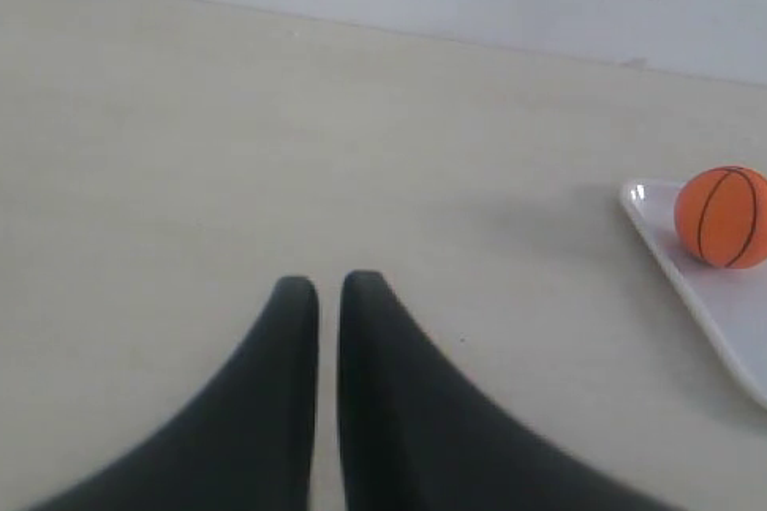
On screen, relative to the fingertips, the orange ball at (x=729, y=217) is higher.
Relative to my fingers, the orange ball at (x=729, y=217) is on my right.
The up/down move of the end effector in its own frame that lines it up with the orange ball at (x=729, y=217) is 117 mm down.
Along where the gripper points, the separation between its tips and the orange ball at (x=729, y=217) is 307 mm.
